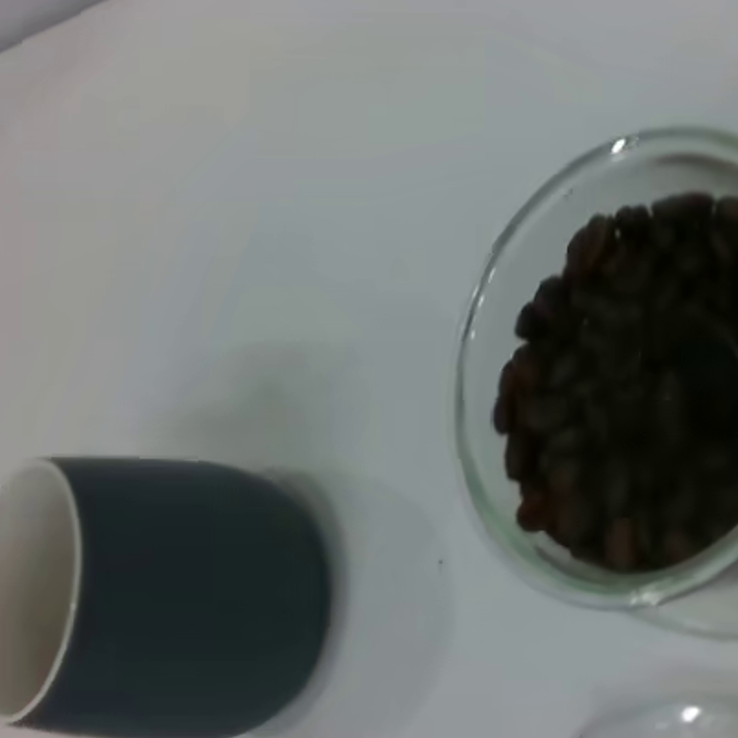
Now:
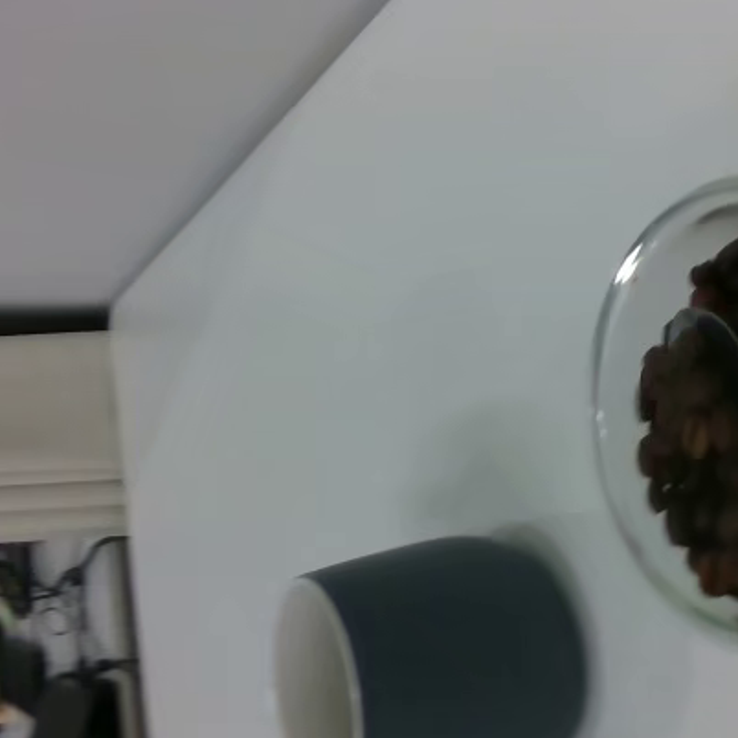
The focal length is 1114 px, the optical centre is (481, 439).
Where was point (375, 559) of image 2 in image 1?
[134, 462]
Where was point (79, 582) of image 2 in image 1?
out of view
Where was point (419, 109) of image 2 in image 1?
[308, 13]
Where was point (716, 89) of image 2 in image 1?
[635, 88]
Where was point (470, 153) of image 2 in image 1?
[353, 75]
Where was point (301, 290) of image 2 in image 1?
[114, 163]
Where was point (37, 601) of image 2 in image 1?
out of view
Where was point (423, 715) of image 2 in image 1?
[144, 639]
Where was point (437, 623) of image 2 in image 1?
[187, 546]
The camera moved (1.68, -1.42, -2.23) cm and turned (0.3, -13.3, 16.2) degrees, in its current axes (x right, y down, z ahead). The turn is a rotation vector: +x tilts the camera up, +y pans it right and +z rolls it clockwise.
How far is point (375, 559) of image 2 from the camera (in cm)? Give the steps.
Match in image 1: (134, 462)
Lens distortion: small
Without the rotation = (134, 462) rotated by (-0.3, 13.3, -16.2) degrees = (420, 523)
Shift in x = 420 − 375 = 45 px
Pixels from centre = 420 − 481 = -61 px
Depth = (focal length × move right − pixels from centre × move ahead) ÷ shift = (1114 × 1.68 − (-61) × (-2.23)) ÷ 45 = (1871.52 − 136.03) ÷ 45 = 1735.49 ÷ 45 = 38.6 cm
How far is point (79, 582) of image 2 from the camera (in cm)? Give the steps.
Match in image 1: out of view, so can't triangulate
Estimated depth ≈ 150.2 cm
